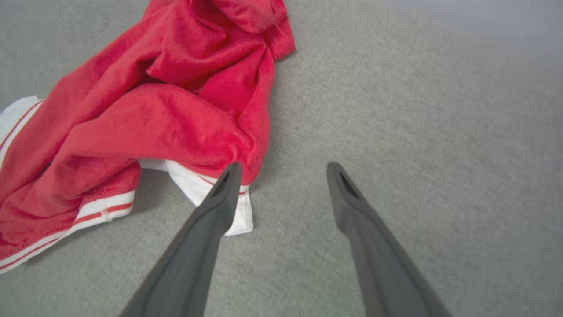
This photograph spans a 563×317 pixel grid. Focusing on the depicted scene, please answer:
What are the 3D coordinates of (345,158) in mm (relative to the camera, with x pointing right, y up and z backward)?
(50, -2, -164)

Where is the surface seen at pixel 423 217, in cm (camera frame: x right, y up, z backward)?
(10.1, -4.3, -15.0)

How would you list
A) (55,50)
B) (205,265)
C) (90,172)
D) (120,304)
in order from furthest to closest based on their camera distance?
1. (55,50)
2. (120,304)
3. (90,172)
4. (205,265)

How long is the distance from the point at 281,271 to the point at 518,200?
0.18m

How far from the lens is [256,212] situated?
0.529 feet

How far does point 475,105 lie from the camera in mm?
169

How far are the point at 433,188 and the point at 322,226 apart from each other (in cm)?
8.5

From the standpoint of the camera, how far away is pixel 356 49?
19.1cm

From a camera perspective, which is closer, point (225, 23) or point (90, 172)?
point (90, 172)

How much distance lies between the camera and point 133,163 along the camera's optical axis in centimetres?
14.7

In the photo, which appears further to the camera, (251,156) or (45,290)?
(45,290)

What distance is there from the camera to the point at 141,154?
132mm

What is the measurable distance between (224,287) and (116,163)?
0.11 metres

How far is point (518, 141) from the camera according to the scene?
159 mm

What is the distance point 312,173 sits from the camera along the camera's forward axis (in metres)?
0.16

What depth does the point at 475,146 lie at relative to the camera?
6.29 inches

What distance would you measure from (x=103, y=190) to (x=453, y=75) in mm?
284

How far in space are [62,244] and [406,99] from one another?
31.5 centimetres

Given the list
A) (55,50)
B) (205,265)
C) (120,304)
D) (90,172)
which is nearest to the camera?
(205,265)

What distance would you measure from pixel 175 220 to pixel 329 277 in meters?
0.12

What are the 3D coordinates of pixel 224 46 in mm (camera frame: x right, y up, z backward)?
(-43, 86, -167)

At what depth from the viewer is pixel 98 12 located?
0.23 meters
